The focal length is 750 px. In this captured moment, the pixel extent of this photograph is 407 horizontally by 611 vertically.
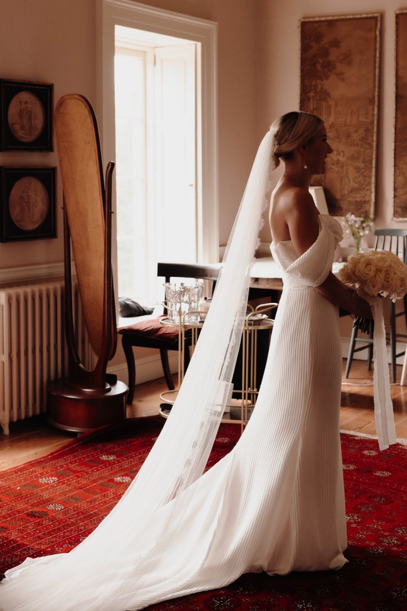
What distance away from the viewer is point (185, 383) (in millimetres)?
2719

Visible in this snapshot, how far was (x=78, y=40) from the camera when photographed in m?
4.93

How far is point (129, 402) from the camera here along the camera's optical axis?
5230mm

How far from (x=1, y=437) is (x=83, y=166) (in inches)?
66.8

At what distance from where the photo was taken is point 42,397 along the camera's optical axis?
15.6 feet

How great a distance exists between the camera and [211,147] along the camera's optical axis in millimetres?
6262

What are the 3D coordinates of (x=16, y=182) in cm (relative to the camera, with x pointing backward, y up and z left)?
(-457, 75, 114)

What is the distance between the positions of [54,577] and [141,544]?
0.31 metres

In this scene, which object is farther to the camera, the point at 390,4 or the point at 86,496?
the point at 390,4

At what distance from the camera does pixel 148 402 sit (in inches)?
208

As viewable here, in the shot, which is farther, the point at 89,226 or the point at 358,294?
the point at 89,226

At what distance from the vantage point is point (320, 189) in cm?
638

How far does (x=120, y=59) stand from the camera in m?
5.89

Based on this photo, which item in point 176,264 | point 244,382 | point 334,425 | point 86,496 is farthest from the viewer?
point 176,264

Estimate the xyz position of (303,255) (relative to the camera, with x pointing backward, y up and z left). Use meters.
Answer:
(-2.68, 0.18, -0.36)

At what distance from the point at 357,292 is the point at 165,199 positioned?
364 centimetres

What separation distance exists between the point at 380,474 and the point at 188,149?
10.9 feet

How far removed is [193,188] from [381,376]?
3642 millimetres

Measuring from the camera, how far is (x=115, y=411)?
15.1 ft

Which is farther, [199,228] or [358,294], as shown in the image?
[199,228]

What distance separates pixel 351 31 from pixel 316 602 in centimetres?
503

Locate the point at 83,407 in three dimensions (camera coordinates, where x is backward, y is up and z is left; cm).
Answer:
(-452, -61, 73)

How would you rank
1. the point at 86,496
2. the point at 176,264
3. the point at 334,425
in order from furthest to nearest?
the point at 176,264 > the point at 86,496 > the point at 334,425
